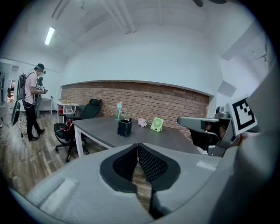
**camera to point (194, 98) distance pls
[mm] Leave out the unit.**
943

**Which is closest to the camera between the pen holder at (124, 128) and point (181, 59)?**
pen holder at (124, 128)

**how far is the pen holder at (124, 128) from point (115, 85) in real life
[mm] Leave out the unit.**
1126

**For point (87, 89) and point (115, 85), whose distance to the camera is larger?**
point (87, 89)

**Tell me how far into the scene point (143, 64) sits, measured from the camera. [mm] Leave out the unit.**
1008

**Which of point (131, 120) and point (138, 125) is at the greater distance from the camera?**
point (131, 120)

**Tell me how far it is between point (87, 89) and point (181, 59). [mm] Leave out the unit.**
2320

